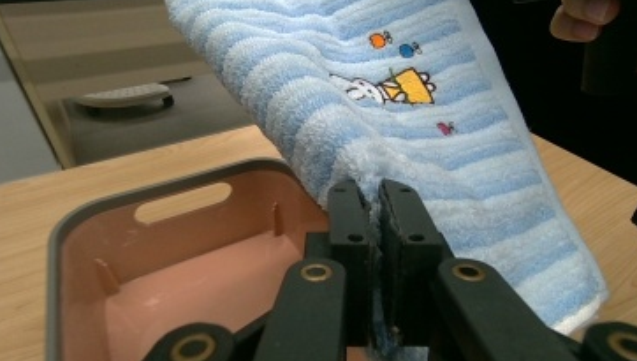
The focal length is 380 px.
Operator: What's the camera's distance to the spot at (146, 122)?
(1) 4.43 meters (2) 2.80 meters (3) 1.12 meters (4) 1.77 meters
Robot: 4
Operator: Which is the more distant of the spot at (171, 44) and the spot at (388, 323)?
(1) the spot at (388, 323) (2) the spot at (171, 44)
Robot: 2
Operator: I'd like the distance from the camera to the spot at (117, 51).
(1) 0.34 meters (2) 1.27 meters (3) 0.66 meters
Robot: 2
Operator: In this picture, how far from the camera is the spot at (74, 175)?
(1) 0.48 meters (2) 0.33 meters (3) 0.22 meters
Robot: 1
Operator: Who's farther from the camera here, the spot at (13, 48) or the spot at (122, 92)?
(1) the spot at (13, 48) (2) the spot at (122, 92)
Robot: 2
Operator: How distant is the spot at (13, 48) from the spot at (388, 323)?
(1) 1.45 meters (2) 2.03 meters (3) 1.03 meters (4) 2.85 meters
Robot: 1
